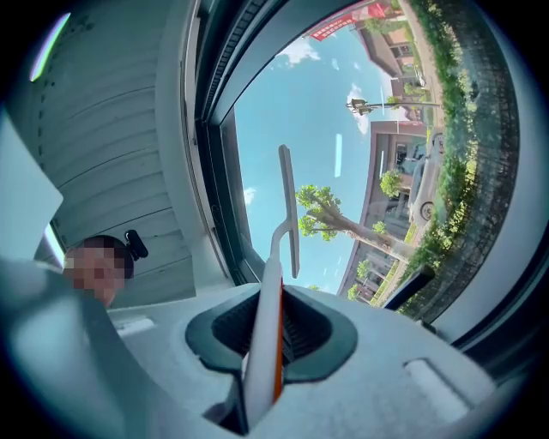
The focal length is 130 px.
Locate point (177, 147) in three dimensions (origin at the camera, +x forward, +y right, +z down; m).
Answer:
(0.896, -0.867, -0.649)

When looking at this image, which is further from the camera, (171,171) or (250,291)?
(171,171)

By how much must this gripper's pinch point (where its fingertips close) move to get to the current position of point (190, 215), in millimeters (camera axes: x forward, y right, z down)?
(1062, -839, -112)

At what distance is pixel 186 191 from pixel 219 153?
83.4 centimetres

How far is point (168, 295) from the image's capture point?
1.435 m

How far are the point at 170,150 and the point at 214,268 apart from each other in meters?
1.114

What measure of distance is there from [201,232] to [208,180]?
928 millimetres

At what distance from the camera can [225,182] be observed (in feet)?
1.774

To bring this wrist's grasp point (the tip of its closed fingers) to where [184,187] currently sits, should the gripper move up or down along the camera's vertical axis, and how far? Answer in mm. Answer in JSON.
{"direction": "up", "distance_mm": 372}

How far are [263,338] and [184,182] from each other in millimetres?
1352

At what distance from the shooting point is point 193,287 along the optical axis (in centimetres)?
163.4

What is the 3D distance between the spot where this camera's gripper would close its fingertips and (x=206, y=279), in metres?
0.789

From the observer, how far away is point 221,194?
21.32 inches

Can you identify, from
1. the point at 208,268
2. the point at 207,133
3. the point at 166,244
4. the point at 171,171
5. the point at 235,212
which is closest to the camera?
the point at 207,133

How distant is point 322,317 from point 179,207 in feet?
4.856

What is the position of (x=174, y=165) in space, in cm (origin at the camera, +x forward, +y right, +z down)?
(96.6, -92.7, -51.1)

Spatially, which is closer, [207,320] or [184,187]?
[207,320]

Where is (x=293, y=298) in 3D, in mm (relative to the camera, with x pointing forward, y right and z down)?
(85, 13, 55)

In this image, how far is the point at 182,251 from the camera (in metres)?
1.413

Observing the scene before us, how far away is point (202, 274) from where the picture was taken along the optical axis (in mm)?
744

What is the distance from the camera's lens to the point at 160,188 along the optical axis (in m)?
1.083

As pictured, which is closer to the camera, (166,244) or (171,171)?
(171,171)

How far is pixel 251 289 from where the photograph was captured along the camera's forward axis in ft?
0.299

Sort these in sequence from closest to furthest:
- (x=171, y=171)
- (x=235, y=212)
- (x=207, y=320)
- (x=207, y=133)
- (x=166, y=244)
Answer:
(x=207, y=320), (x=207, y=133), (x=235, y=212), (x=171, y=171), (x=166, y=244)

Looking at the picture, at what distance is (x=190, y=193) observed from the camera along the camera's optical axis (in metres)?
1.074

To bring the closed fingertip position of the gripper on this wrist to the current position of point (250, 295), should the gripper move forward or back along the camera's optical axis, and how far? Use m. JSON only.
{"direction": "back", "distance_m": 0.024}

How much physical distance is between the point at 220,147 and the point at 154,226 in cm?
135.3
